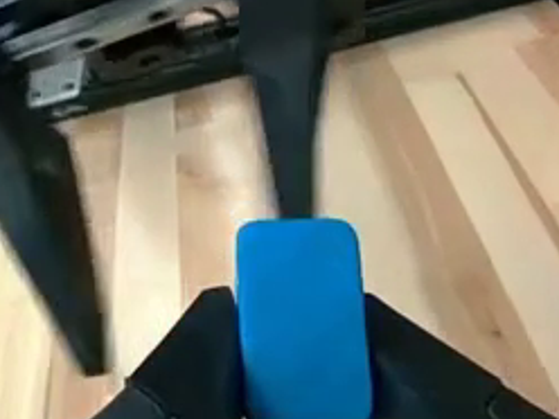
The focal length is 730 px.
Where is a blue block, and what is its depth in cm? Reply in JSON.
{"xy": [298, 255], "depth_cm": 9.0}
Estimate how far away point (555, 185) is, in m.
0.433
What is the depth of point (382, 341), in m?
0.087
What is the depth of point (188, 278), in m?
0.450
